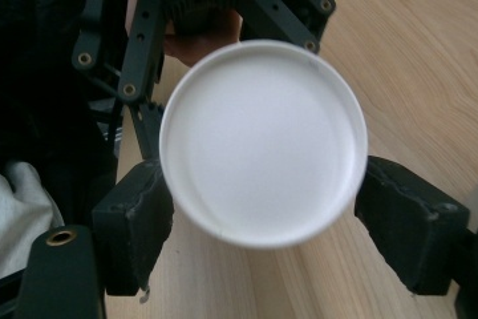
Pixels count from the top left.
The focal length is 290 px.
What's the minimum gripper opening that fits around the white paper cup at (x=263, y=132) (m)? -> 0.055 m
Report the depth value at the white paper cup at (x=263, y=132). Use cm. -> 8.4 cm
